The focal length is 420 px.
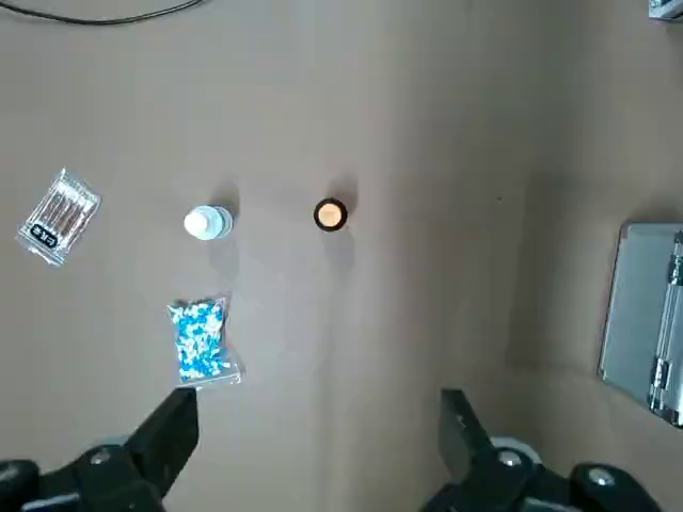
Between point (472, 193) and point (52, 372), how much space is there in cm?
70.0

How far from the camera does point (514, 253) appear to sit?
62.6 centimetres

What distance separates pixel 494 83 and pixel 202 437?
700 mm

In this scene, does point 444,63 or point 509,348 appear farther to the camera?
point 509,348

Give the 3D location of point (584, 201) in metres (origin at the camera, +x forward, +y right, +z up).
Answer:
(0.620, 0.363, 0.092)

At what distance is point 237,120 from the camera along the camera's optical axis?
0.60 m

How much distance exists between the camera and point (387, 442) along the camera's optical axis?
655 millimetres

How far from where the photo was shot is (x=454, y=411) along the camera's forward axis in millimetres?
122

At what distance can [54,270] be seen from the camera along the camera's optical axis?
0.62 meters

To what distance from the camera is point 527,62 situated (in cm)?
59.8

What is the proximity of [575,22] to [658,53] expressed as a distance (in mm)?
131

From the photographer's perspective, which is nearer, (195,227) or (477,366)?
(195,227)

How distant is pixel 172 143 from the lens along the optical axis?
604mm

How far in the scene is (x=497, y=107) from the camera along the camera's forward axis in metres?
0.60

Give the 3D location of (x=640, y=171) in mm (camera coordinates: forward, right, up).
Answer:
(616, 447, 136)

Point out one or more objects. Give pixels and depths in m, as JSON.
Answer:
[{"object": "orange cap", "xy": [331, 213], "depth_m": 0.524}]

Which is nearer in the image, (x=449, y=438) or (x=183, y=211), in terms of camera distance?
(x=449, y=438)

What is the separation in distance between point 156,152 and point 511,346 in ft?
2.01
